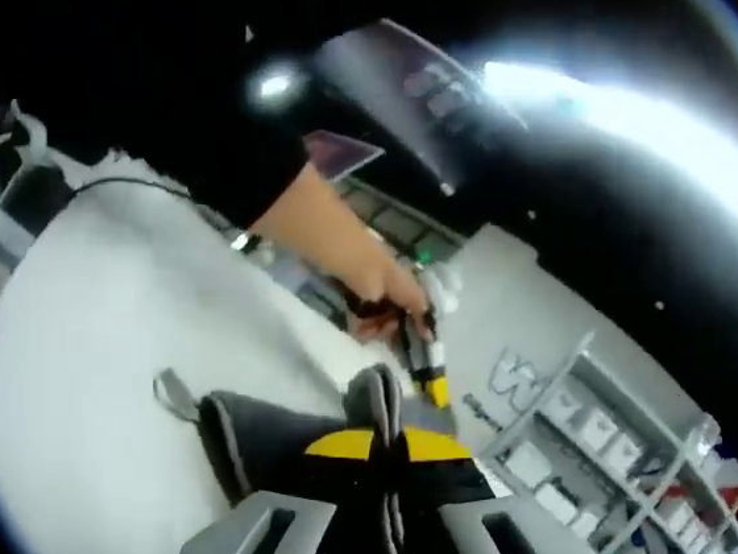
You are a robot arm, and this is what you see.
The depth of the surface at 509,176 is 2.5 metres.
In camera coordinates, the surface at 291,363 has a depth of 0.3 metres.
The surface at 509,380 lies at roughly 2.3 metres from the camera.
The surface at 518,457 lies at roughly 1.6 metres from the camera.
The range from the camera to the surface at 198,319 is 0.2 metres.
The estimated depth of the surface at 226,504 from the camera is 0.1 metres.
